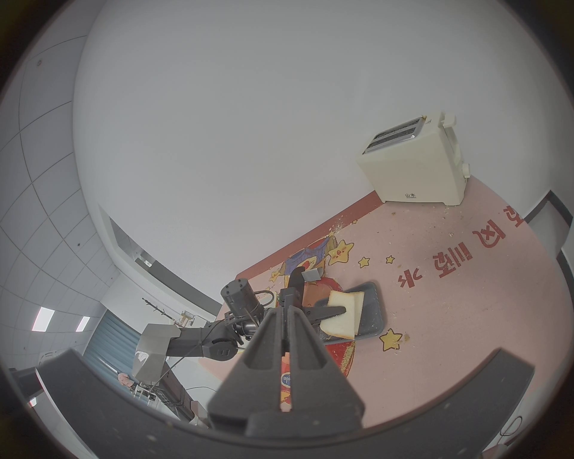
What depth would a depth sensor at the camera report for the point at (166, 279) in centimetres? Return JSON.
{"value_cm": 256.3}

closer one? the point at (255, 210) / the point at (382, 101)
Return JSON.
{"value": "point at (382, 101)"}

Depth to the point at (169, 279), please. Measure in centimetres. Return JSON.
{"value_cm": 257.5}

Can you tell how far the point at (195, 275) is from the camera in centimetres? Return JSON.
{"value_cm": 127.4}

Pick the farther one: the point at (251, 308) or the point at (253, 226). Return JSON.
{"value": "point at (253, 226)"}

